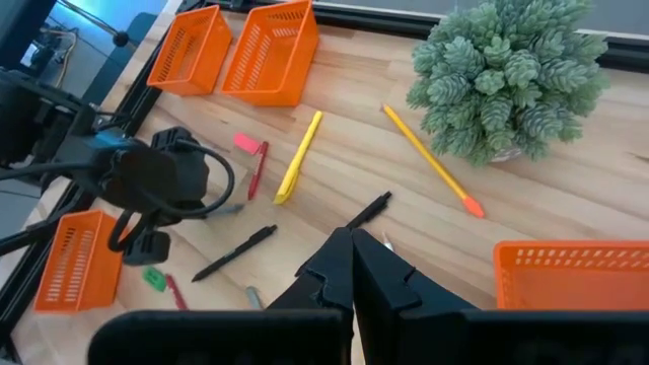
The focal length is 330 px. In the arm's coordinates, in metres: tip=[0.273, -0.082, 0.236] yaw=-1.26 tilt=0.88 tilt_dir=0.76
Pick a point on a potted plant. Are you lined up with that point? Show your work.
Potted plant: pixel (510, 80)
Going straight down, the gripper lands at: (454, 296)
Offset right in the picture ≈ 0.072 m
Offset up in the picture ≈ 0.125 m
Picture right, in the arm's axes = (cos(yaw), sin(yaw)) = (cos(-1.26), sin(-1.26)) = (0.306, -0.952)
Picture up, in the arm's axes = (-sin(yaw), cos(yaw)) = (0.952, 0.306)
Move = offset right · picture right + offset up · picture up = 0.072 · (0.306, -0.952) + 0.125 · (0.952, 0.306) = (0.141, -0.030) m
New position = tip + move = (0.273, -0.082) + (0.141, -0.030) = (0.414, -0.112) m
Length of the move = √(0.141² + (-0.030)²) = 0.144 m
Lined up (within 0.02 m)? 0.144 ≥ 0.02, so no
